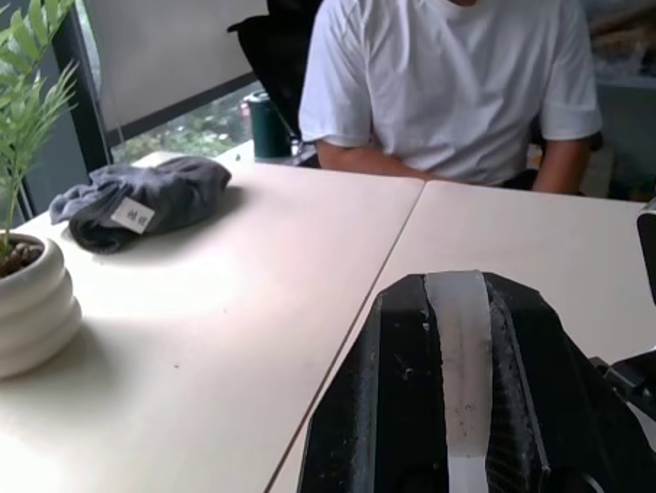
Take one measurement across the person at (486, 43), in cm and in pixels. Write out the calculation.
Real size ≈ 44.3 cm
Edge pixels: (313, 26), (591, 54)
Apparent size = √((591 − 313)² + (54 − 26)²) = 279 px
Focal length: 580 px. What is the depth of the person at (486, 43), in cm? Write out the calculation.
Depth = focal length × real size ÷ apparent size = 580 × 44.3 ÷ 279 = 92.1 cm
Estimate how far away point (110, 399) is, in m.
0.376
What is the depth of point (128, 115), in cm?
101.5
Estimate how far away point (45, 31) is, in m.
0.338
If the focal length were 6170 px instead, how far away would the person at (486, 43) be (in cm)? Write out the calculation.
Depth = focal length × real size ÷ apparent size = 6170 × 44.3 ÷ 279 = 979.7 cm
